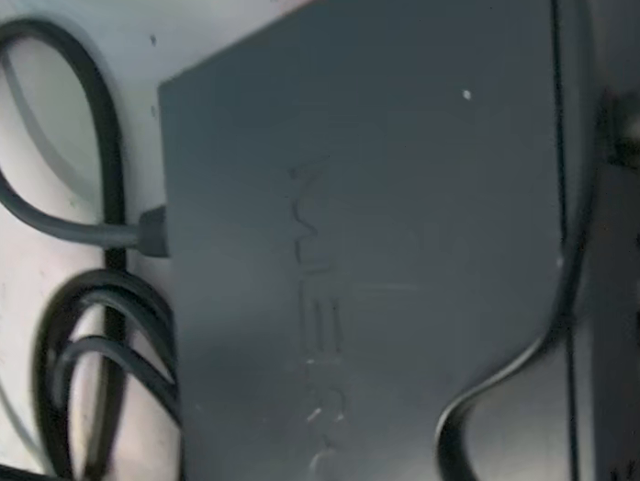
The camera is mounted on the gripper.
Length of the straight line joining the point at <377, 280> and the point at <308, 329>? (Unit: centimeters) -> 1.8 cm.
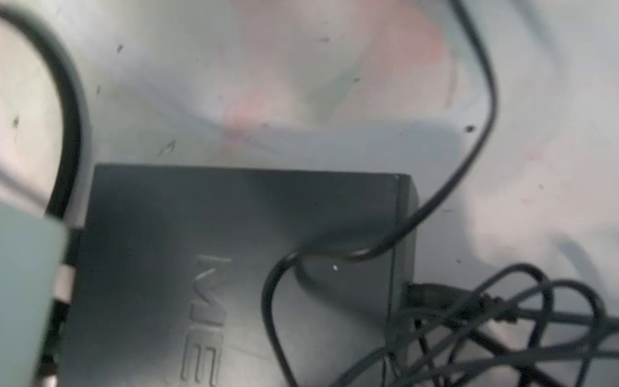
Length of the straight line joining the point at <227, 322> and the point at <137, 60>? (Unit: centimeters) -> 12.1 cm.
